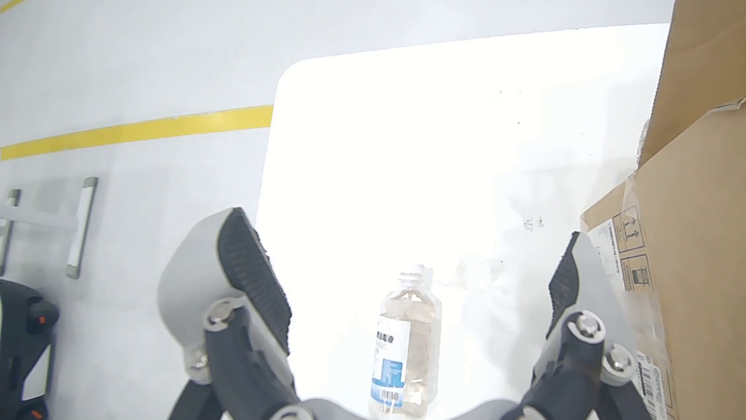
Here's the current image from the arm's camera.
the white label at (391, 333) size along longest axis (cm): 9.1
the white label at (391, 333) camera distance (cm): 35.3
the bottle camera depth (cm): 33.8
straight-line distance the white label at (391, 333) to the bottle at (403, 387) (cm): 5.7
